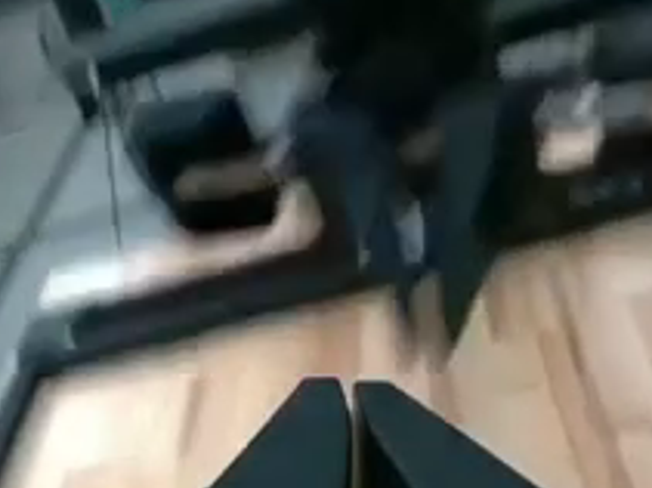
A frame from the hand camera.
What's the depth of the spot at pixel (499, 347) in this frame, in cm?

65.2 cm.

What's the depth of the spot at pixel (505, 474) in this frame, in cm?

8.1 cm.

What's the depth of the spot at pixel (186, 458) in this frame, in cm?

66.0 cm.

